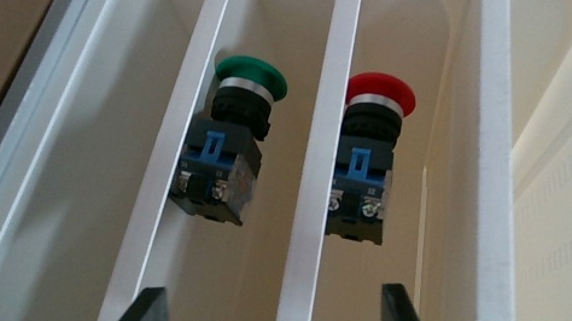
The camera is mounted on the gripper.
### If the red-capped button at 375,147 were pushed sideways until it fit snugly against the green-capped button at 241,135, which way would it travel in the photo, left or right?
Left.

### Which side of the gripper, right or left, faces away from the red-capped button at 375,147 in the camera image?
Left.

